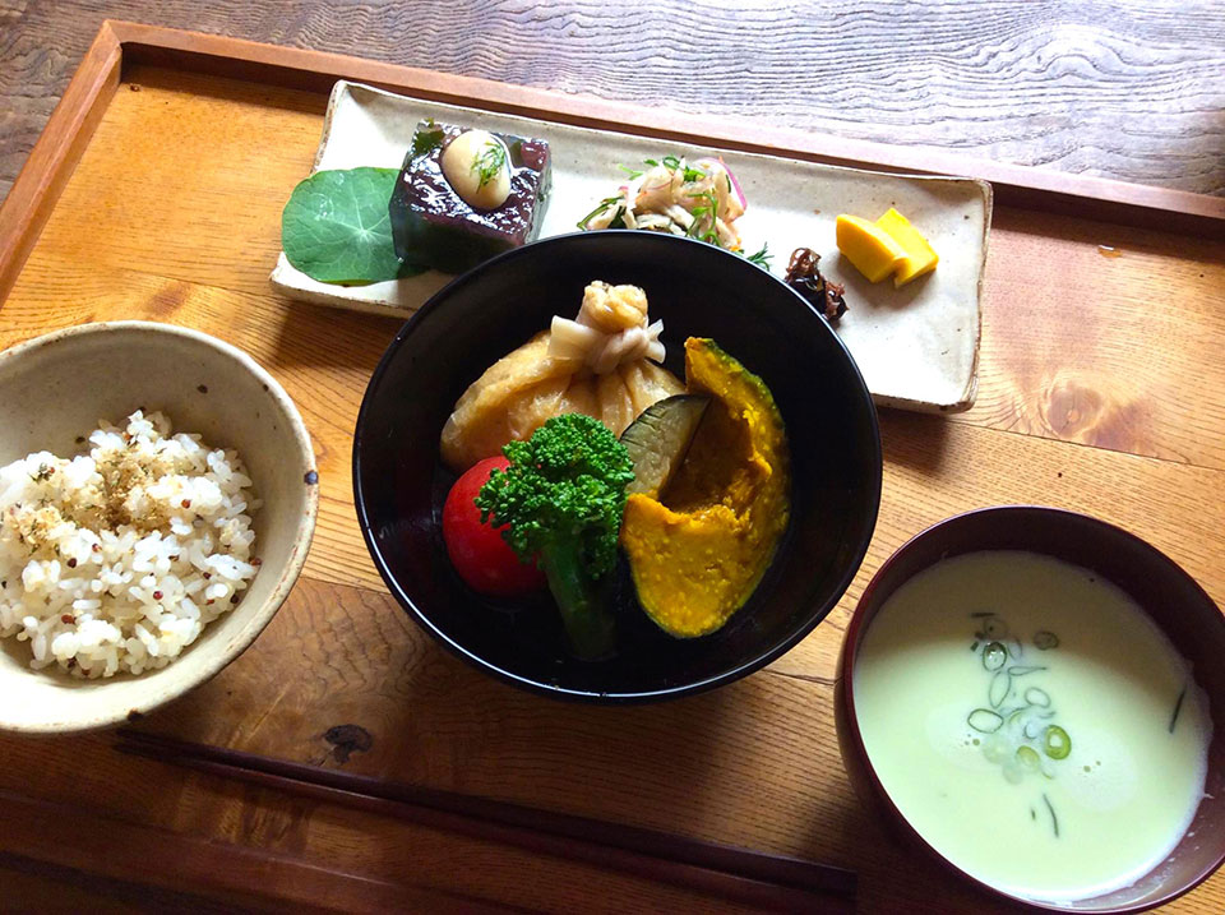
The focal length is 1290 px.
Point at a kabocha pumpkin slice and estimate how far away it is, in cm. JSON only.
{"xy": [713, 503], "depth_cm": 38.1}
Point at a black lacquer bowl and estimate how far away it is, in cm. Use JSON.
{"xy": [683, 312], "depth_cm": 41.5}
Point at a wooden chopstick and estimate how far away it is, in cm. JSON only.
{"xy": [535, 831], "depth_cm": 39.5}
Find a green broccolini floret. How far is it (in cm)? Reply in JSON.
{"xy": [565, 516], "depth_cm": 35.3}
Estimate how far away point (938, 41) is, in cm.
54.5
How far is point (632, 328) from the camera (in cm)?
39.6
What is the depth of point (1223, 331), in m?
0.47
